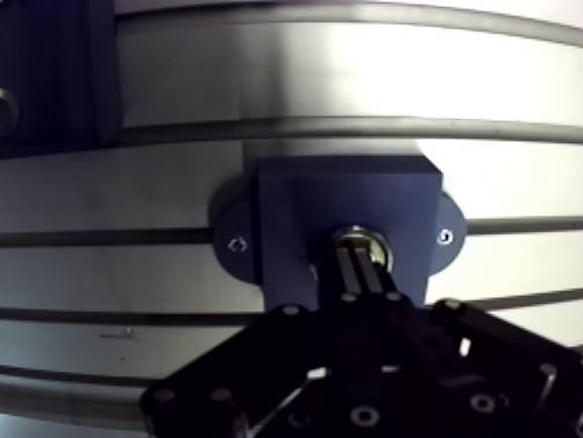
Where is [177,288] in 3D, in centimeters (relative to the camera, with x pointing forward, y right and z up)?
(22.0, -5.8, -3.5)

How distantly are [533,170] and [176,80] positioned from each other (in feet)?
0.57

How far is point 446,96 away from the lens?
0.18 m

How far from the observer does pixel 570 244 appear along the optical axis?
0.22 metres

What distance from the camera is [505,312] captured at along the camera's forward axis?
23.8cm

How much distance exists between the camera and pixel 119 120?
17.3 cm

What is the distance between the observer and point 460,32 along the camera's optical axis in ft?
0.56

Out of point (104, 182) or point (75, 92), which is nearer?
point (75, 92)

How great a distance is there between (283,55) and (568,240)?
185 millimetres

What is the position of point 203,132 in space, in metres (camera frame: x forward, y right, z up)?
(0.192, -0.039, 0.038)

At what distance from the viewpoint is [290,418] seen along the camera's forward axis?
91mm

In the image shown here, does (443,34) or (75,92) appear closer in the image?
(75,92)

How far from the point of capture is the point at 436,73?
179 millimetres

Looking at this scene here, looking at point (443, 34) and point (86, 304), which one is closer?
point (443, 34)

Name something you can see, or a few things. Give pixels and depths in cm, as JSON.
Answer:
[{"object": "metallic bearing", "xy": [382, 242], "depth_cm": 17.9}, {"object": "dark blue housing", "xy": [345, 198], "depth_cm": 17.5}]

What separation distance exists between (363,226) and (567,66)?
0.13 meters

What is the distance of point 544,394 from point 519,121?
0.14 meters

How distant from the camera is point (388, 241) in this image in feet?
0.60
